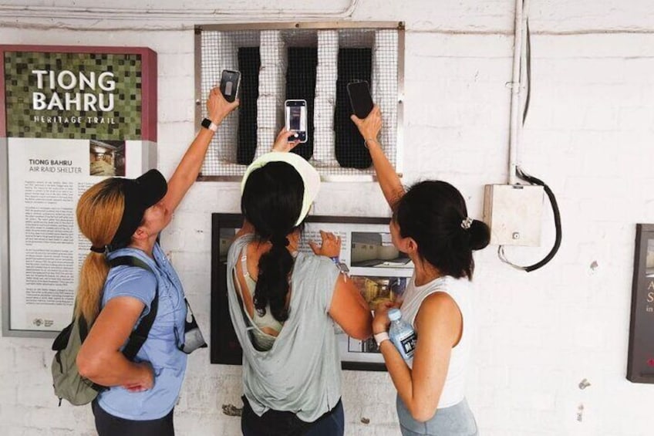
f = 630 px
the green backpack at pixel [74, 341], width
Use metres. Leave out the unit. 0.25
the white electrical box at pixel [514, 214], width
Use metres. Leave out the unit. 0.23
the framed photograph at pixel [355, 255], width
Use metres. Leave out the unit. 0.83
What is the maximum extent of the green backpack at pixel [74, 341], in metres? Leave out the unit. 0.53
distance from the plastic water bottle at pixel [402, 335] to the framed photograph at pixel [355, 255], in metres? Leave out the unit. 0.69
